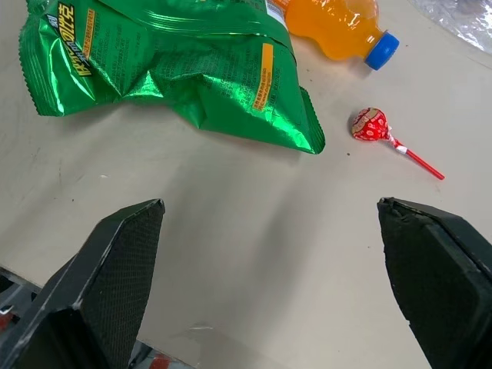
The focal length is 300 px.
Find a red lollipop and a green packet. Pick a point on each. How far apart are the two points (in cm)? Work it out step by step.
Red lollipop: at (370, 127), depth ≈ 22.1 cm
Green packet: at (214, 59), depth ≈ 17.3 cm
Offset in the image plane ≈ 11.4 cm
Depth offset = 22.1 - 17.3 = 4.8 cm
Total distance = sqrt(offset in the image plane^2 + depth offset^2) = sqrt(11.4^2 + 4.8^2) = 12.4 cm
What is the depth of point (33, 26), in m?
0.14
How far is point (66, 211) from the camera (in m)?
0.17
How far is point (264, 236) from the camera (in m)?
0.19
